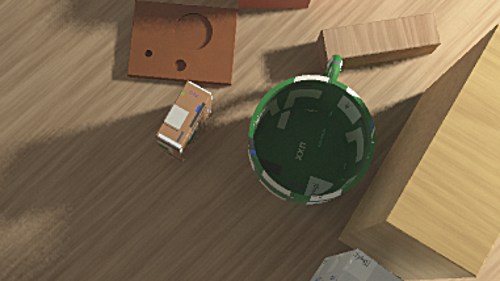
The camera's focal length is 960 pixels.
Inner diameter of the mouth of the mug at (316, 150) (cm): 9.2
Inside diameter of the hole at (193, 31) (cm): 3.5
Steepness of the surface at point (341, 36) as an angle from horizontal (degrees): 0
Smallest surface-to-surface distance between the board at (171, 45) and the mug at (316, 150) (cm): 4.3
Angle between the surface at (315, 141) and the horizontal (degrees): 0
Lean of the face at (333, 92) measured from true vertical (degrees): 2
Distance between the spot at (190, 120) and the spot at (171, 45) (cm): 11.2
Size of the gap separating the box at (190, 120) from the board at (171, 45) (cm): 1.6
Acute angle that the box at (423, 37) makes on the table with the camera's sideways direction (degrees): 9
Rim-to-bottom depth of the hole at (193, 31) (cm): 0.4
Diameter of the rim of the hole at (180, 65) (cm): 1.1
